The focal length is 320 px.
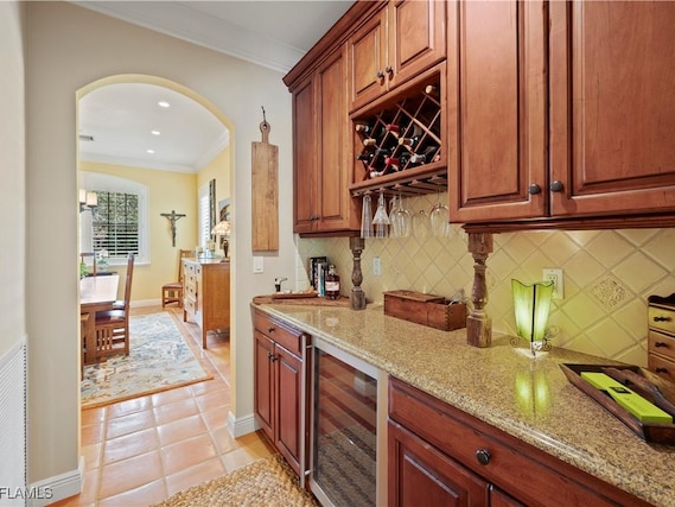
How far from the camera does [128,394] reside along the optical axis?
2895mm

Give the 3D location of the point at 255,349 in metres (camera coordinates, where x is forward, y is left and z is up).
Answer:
(2.31, 0.58, -0.68)

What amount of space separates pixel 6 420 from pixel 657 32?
97.7 inches

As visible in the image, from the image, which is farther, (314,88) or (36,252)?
(314,88)

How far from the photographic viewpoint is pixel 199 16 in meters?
2.12

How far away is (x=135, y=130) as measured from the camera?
16.0 feet

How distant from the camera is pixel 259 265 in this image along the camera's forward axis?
2.38 meters

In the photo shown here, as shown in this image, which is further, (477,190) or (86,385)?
(86,385)

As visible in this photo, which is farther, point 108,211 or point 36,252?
point 108,211

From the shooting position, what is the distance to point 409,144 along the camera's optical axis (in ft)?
5.03

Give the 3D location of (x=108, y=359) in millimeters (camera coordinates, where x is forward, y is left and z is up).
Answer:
(3737, 2573, -1189)

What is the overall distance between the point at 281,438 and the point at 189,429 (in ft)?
3.05

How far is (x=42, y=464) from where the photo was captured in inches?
68.6

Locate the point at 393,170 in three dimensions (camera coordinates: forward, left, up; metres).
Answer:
(1.61, -0.28, 0.42)

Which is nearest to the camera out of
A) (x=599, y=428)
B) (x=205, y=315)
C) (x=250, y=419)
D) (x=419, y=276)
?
(x=599, y=428)

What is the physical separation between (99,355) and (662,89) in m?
4.70

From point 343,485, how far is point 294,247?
62.2 inches

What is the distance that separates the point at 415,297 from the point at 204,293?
322cm

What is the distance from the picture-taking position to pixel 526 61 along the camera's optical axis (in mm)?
989

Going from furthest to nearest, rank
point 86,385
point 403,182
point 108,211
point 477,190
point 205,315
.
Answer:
1. point 108,211
2. point 205,315
3. point 86,385
4. point 403,182
5. point 477,190

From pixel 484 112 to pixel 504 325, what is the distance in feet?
2.99

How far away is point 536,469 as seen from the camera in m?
0.71

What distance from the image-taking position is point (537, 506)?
71 centimetres
